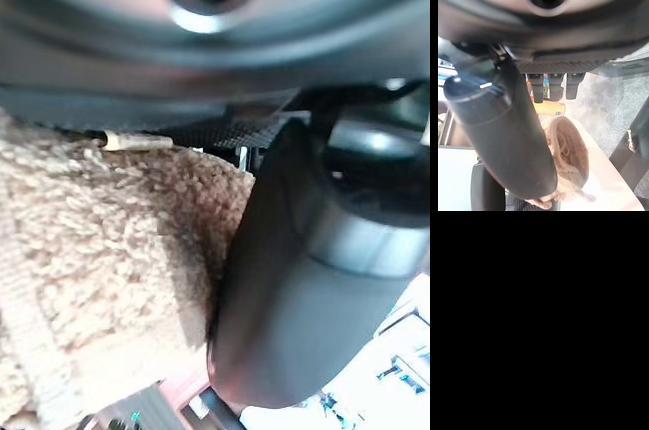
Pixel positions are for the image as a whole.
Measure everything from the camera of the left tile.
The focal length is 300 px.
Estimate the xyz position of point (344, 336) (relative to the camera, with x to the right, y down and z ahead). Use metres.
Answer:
(0.028, 0.026, 0.067)

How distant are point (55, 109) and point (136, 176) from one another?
0.86 inches

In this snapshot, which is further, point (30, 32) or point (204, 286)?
point (204, 286)

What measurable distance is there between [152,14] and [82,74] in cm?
1.6

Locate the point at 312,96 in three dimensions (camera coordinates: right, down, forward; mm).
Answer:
(18, -21, 58)

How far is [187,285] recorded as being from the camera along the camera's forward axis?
7.5 cm

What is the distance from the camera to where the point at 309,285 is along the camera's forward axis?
0.197 ft

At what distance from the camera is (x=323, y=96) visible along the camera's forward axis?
5.7 cm

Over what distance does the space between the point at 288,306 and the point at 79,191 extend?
54 mm

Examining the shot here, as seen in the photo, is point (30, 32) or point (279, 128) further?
point (279, 128)

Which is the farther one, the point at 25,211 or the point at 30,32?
the point at 25,211

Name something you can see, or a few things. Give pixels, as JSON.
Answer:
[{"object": "cloth", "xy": [53, 278]}]

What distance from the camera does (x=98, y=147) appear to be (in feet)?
0.233

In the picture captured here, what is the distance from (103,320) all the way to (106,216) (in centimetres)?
2.6

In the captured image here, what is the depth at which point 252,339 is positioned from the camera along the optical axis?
0.234 feet

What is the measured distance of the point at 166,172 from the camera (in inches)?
3.02

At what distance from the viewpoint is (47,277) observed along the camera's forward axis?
0.232ft

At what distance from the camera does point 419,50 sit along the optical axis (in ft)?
0.166
